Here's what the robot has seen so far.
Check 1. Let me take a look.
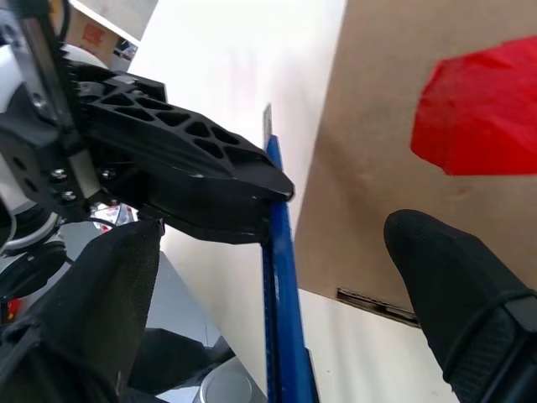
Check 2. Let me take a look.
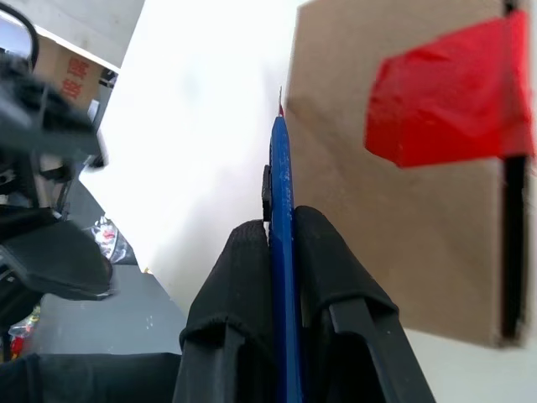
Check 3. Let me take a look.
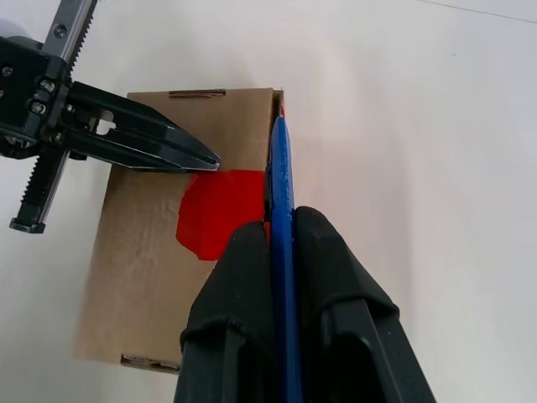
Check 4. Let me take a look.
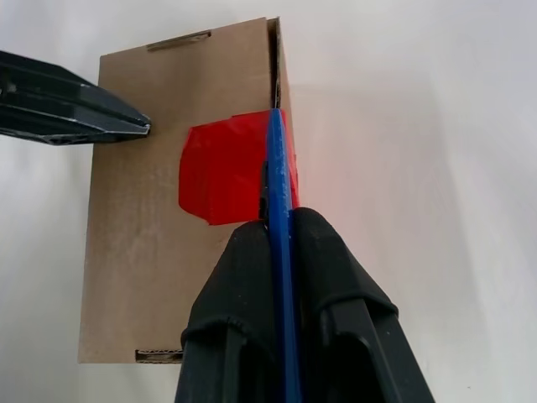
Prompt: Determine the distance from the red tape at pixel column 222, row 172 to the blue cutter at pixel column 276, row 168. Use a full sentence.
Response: distance from the red tape at pixel column 222, row 172 to the blue cutter at pixel column 276, row 168 is roughly 0.035 m

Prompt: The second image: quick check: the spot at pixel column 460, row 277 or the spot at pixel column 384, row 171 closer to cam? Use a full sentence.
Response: In the depth comparison of the spot at pixel column 460, row 277 and the spot at pixel column 384, row 171, the closer one is the spot at pixel column 460, row 277.

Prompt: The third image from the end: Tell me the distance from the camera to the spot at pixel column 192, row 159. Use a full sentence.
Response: The estimated depth of the spot at pixel column 192, row 159 from the camera is 0.357 m.

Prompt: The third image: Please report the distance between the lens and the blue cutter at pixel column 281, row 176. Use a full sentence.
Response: Measured from the camera, the blue cutter at pixel column 281, row 176 is 0.097 m away.

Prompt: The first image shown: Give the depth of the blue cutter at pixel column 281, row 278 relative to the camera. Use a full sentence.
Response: Looking through the camera, the blue cutter at pixel column 281, row 278 is about 0.092 m away.

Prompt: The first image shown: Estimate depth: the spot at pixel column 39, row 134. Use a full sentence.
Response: The camera sees the spot at pixel column 39, row 134 at a depth of 0.103 m.

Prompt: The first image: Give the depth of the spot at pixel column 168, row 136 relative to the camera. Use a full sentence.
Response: The camera is separated from the spot at pixel column 168, row 136 by 0.098 m.

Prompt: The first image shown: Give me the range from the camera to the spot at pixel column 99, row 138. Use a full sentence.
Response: The spot at pixel column 99, row 138 sits 0.106 m from the camera.

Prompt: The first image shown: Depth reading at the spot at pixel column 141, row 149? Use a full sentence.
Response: The distance from the camera to the spot at pixel column 141, row 149 is 0.102 m.

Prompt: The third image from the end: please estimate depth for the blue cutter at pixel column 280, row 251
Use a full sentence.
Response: Looking through the camera, the blue cutter at pixel column 280, row 251 is about 0.074 m away.

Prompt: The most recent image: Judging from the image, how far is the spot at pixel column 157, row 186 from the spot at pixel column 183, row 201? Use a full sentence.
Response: The 3D distance between the spot at pixel column 157, row 186 and the spot at pixel column 183, row 201 comes to 0.014 m.

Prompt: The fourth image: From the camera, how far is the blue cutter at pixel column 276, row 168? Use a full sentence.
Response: The blue cutter at pixel column 276, row 168 has a depth from the camera of 0.093 m.

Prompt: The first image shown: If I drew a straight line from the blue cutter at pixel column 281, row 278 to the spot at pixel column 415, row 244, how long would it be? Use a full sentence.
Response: The vector from the blue cutter at pixel column 281, row 278 to the spot at pixel column 415, row 244 has a length of 0.036 m.

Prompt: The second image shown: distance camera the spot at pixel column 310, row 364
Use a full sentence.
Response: Seen from the camera, the spot at pixel column 310, row 364 lies at a depth of 0.062 m.

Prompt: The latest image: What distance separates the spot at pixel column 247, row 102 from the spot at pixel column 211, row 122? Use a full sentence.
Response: Measured point to point, the spot at pixel column 247, row 102 and the spot at pixel column 211, row 122 are 0.016 m apart.

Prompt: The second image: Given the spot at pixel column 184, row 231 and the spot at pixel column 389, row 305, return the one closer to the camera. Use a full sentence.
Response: Checking the spot at pixel column 184, row 231 against the spot at pixel column 389, row 305, the one with less depth is the spot at pixel column 389, row 305.

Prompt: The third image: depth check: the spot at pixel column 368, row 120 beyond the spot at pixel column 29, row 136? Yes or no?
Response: yes

